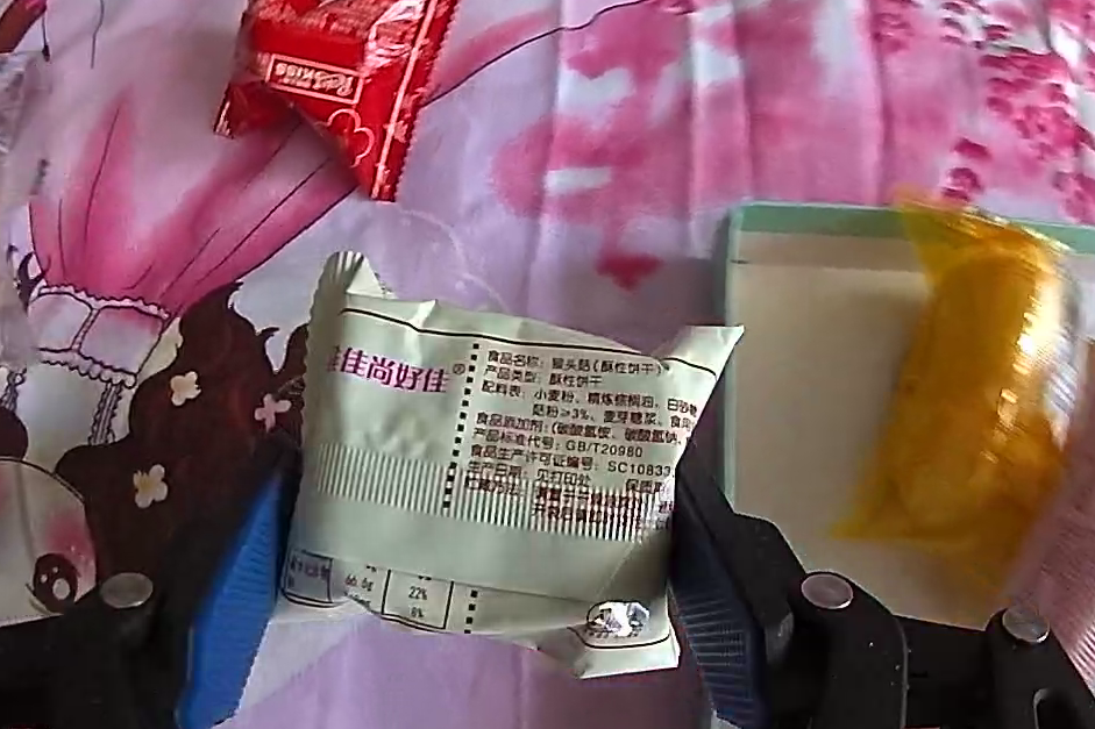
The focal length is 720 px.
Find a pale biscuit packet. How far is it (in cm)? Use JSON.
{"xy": [499, 465], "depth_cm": 10.0}
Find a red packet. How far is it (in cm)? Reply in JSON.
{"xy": [340, 72], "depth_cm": 20.0}
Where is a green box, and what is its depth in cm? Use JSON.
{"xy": [802, 227], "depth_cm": 17.8}
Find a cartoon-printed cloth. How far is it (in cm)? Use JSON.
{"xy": [861, 93], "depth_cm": 21.7}
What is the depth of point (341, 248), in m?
0.22
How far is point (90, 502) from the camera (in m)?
0.19
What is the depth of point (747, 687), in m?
0.07
